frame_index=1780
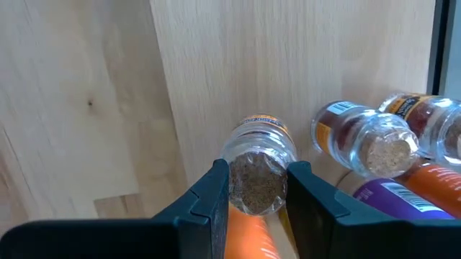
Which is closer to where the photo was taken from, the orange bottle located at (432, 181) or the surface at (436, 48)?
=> The orange bottle located at (432, 181) is the nearer one.
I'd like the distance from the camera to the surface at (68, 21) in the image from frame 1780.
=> Looks like 177 mm.
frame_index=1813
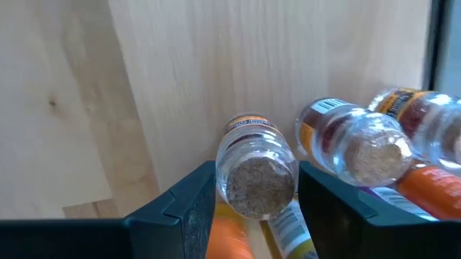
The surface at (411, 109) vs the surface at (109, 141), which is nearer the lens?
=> The nearer one is the surface at (411, 109).
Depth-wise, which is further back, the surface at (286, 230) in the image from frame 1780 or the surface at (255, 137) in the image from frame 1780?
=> The more distant is the surface at (286, 230) in the image from frame 1780.
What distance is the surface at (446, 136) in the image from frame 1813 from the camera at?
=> Approximately 115 mm.
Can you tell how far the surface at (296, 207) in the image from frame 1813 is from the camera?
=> The surface at (296, 207) in the image from frame 1813 sits about 142 mm away.
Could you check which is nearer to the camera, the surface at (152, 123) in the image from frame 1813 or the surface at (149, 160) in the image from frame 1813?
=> The surface at (152, 123) in the image from frame 1813, I think.
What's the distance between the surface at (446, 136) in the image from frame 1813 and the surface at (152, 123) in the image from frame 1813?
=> Somewhere around 161 mm.
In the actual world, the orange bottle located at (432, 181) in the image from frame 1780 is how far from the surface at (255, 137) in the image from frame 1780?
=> Roughly 144 mm.
